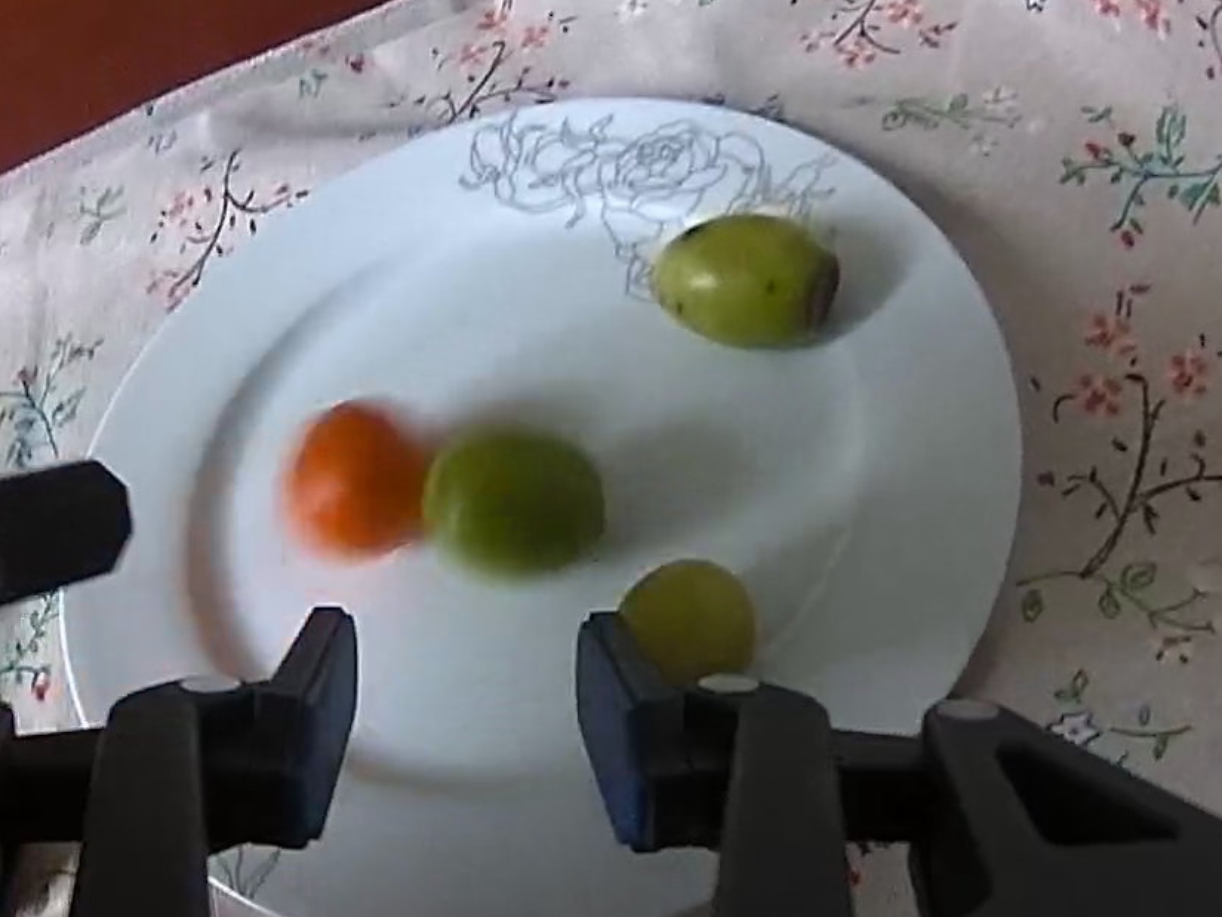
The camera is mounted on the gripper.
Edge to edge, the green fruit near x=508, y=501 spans three centimetres.
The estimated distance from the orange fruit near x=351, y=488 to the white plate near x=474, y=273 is seven centimetres.
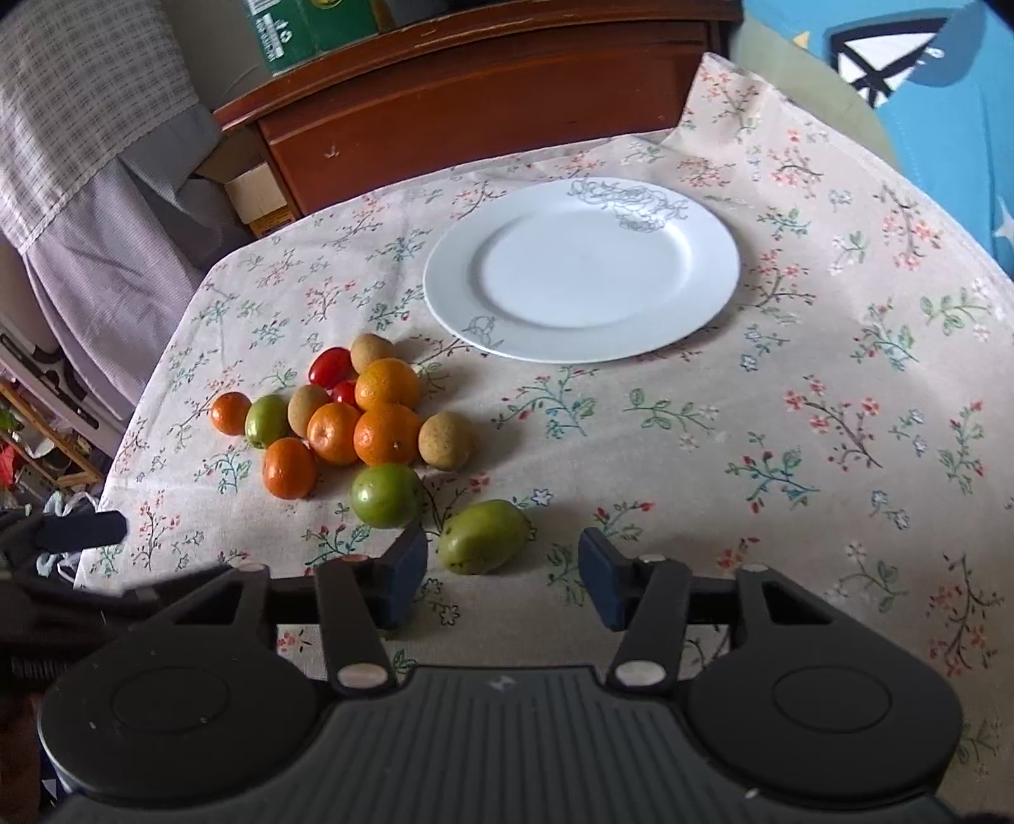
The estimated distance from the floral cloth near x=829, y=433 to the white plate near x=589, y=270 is eighteen centimetres.
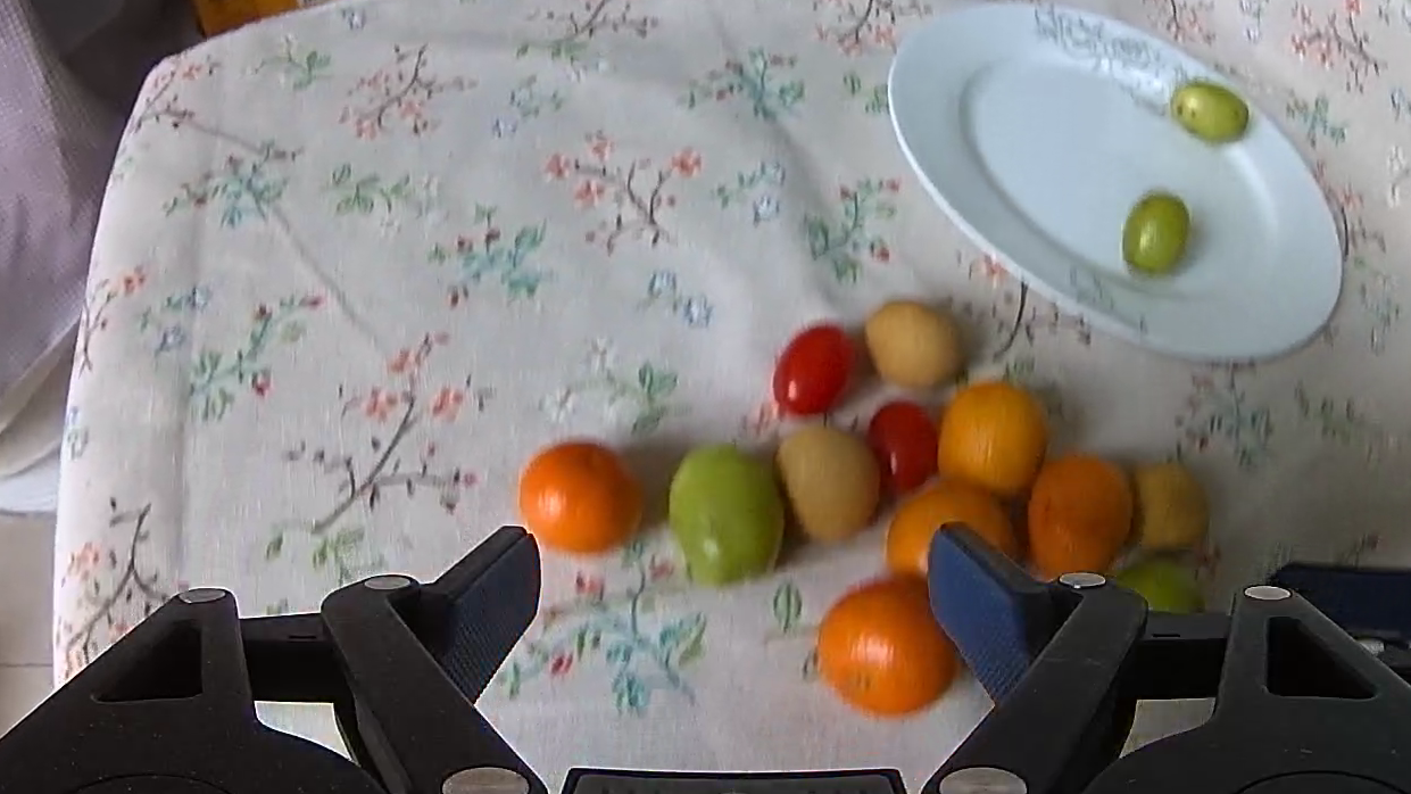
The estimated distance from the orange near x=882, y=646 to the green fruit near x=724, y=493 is five centimetres.
